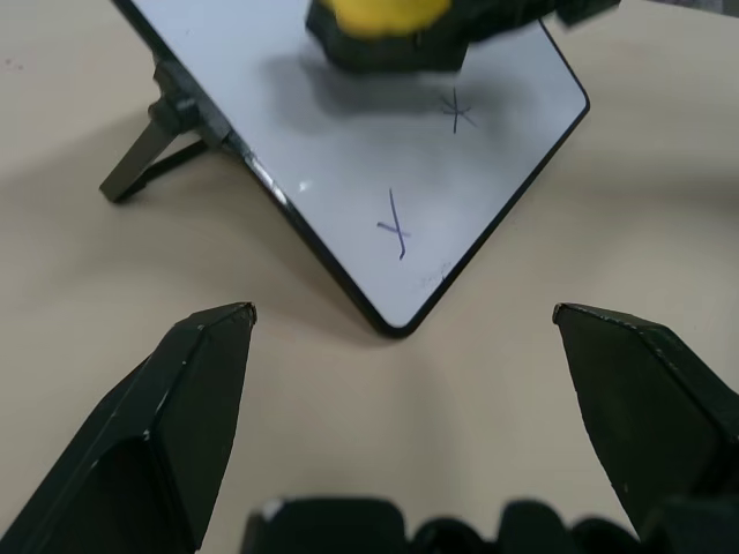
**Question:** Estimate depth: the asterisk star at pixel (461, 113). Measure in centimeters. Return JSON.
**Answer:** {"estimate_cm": 24.2}

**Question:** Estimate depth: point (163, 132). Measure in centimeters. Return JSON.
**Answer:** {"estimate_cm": 18.0}

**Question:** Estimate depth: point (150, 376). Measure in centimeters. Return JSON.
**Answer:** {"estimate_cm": 6.5}

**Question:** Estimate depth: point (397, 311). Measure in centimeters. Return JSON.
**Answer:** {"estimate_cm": 18.9}

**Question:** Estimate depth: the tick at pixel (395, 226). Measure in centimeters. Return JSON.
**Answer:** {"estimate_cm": 20.0}

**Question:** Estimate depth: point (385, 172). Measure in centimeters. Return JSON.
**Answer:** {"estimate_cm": 20.4}

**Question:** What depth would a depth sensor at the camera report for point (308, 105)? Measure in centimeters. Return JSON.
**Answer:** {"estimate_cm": 19.1}

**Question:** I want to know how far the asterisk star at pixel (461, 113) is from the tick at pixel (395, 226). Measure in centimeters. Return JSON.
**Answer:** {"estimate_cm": 8.7}

